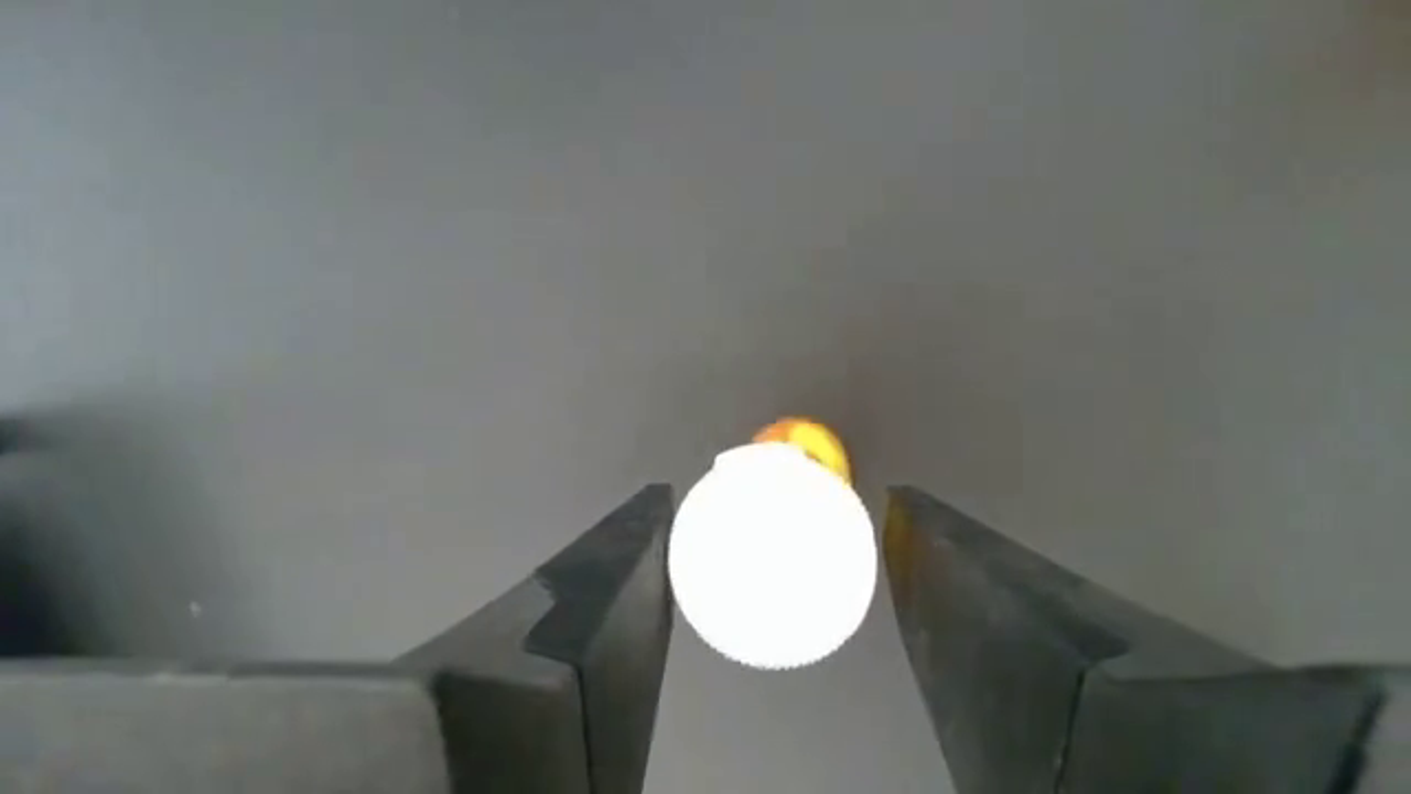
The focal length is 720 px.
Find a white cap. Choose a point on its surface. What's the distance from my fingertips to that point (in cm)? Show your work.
Where the fingertips would meet: pixel (778, 529), depth ≈ 11.0 cm
White cap: pixel (772, 559), depth ≈ 9.4 cm
Forward = object depth − fingertip depth = 9.4 − 11.0 = -1.6 cm
Right of the fingertips ≈ -0.2 cm
Down from the fingertips ≈ 0.1 cm
Total distance = √(forward² + right² + down²) = √((-1.6)² + (-0.2)² + 0.1²) = 1.6 cm
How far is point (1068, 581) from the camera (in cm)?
7.3
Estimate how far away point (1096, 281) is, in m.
0.138
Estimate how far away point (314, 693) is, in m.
0.035
